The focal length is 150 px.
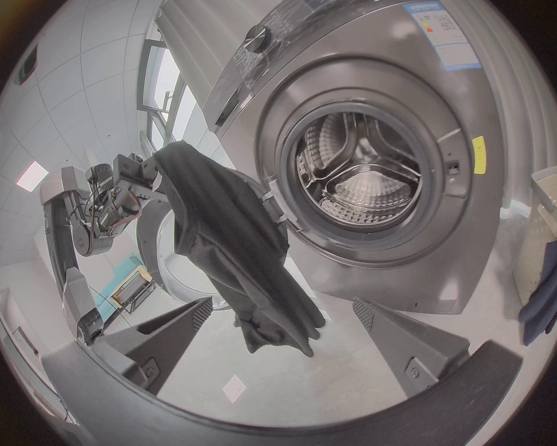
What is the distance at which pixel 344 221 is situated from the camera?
0.408 m

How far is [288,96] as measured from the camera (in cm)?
22.4

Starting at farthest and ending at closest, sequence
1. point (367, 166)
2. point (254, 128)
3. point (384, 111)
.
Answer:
1. point (367, 166)
2. point (254, 128)
3. point (384, 111)

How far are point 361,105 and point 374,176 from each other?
37.5cm

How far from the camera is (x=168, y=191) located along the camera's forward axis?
16.0 centimetres

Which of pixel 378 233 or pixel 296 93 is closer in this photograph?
pixel 296 93

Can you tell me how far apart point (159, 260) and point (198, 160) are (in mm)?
335

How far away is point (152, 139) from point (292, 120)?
4058 millimetres

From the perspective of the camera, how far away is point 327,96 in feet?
0.633

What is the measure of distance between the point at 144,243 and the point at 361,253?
1.904ft

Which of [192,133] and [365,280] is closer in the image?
[365,280]

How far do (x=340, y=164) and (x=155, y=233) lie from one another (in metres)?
0.639

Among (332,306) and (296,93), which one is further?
(332,306)

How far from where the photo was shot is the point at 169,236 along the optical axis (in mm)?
339

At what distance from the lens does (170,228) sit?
333mm

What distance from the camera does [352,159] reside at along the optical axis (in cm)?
48.1

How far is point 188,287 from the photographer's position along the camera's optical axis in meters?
0.396

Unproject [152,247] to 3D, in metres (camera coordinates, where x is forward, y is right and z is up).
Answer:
(0.338, -0.351, -0.071)

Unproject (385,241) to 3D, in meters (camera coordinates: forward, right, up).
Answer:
(0.283, 0.228, -0.041)

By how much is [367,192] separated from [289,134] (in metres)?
0.400

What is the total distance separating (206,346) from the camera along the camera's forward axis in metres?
0.607

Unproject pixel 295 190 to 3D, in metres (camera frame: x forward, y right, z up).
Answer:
(0.388, 0.043, 0.083)

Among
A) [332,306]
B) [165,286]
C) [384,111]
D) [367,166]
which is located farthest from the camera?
[332,306]
